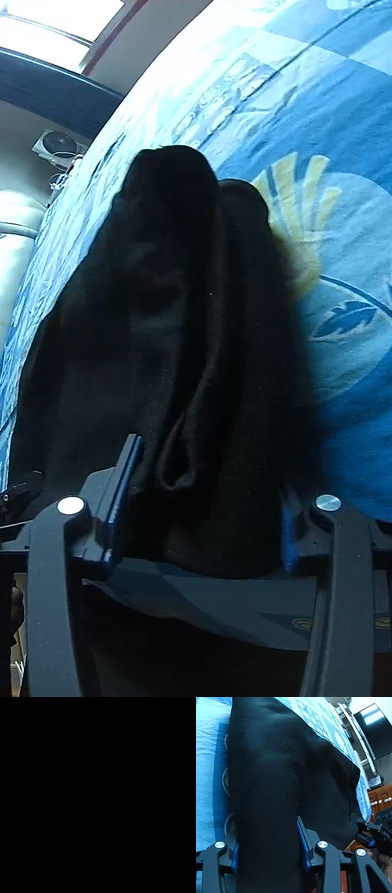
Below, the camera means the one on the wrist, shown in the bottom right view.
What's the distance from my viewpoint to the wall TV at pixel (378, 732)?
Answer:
Approximately 147.7 cm.
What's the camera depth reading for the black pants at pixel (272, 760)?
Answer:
Approximately 10.6 cm.
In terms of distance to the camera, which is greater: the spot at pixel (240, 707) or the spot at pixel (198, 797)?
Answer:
The spot at pixel (240, 707).
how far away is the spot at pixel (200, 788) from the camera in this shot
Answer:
Approximately 9.7 cm.
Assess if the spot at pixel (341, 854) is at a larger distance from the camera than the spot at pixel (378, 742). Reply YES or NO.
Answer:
NO.
